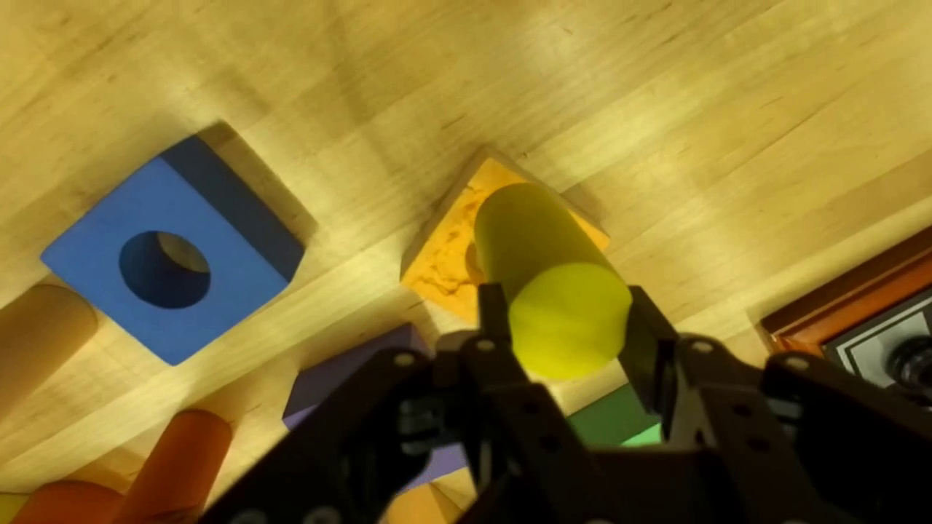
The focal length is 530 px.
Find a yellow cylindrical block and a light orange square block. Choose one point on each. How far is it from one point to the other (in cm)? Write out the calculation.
Yellow cylindrical block: pixel (568, 295), depth: about 14.7 cm
Light orange square block: pixel (435, 271), depth: about 25.4 cm
Difference in the image plane: about 4.3 cm
Depth difference = 25.4 - 14.7 = 10.7 cm
Straight-line distance = sqrt(difference in the image plane^2 + depth difference^2) = sqrt(4.3^2 + 10.7^2) = 11.5 cm
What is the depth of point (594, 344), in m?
0.151
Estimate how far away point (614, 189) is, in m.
0.265
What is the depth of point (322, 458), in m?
0.088
